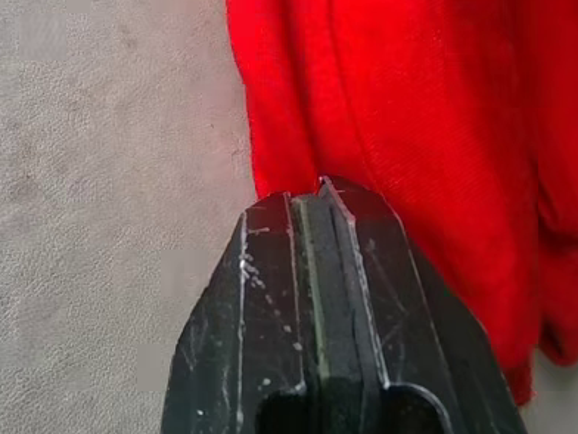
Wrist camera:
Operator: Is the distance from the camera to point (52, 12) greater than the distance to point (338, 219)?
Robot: yep
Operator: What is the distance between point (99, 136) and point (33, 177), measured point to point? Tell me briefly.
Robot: About 1.4 centimeters, straight-line.
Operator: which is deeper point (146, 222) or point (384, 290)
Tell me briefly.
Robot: Farther: point (146, 222)
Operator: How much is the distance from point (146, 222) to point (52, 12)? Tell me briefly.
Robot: 4.4 centimeters
